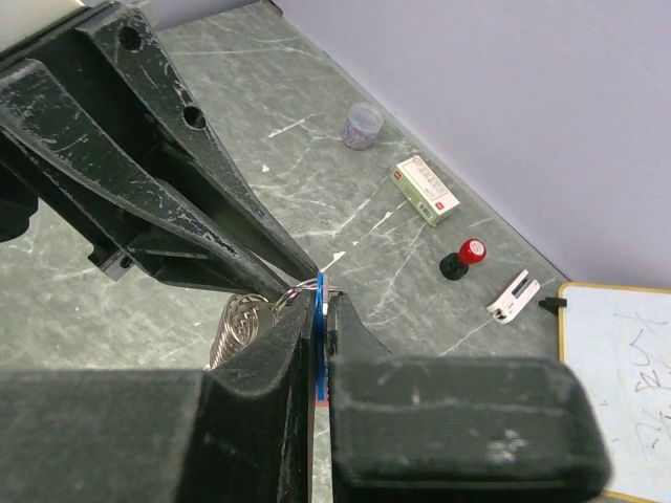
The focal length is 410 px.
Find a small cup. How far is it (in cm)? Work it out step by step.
Location: (364, 123)
Edge pixels: (351, 146), (371, 106)
Size in the image = √((371 - 351)² + (146 - 106)²) = 45 px
Real size ≈ 7.4 cm
Depth = focal length · real size / size in the image = 410 · 7.4 / 45 = 67.4 cm
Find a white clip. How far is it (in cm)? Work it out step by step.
Location: (514, 299)
Edge pixels: (505, 289), (523, 307)
Size in the image = √((523 - 505)² + (307 - 289)²) = 25 px
Real size ≈ 3.8 cm
Depth = focal length · real size / size in the image = 410 · 3.8 / 25 = 62.3 cm
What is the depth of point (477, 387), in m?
0.038
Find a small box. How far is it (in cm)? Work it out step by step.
Location: (413, 177)
Edge pixels: (400, 162), (446, 215)
Size in the image = √((446 - 400)² + (215 - 162)²) = 70 px
Real size ≈ 11.4 cm
Depth = focal length · real size / size in the image = 410 · 11.4 / 70 = 66.8 cm
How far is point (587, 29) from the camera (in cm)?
51.6
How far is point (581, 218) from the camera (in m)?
0.662
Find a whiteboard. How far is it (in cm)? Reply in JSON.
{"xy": [613, 327], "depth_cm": 61.0}
